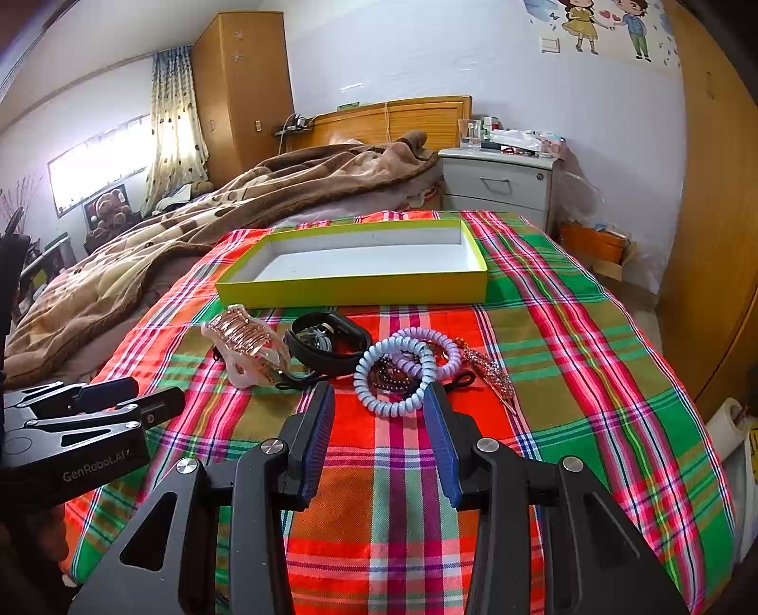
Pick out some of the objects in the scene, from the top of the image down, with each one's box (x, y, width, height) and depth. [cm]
1. grey nightstand: [439, 149, 119, 81], 83.6 cm
2. yellow-green shallow box: [216, 220, 271, 88], 33.7 cm
3. rose gold hair clip: [201, 304, 89, 85], 17.9 cm
4. purple coil hair tie: [392, 326, 70, 55], 18.4 cm
5. light blue coil hair tie: [353, 336, 85, 81], 19.0 cm

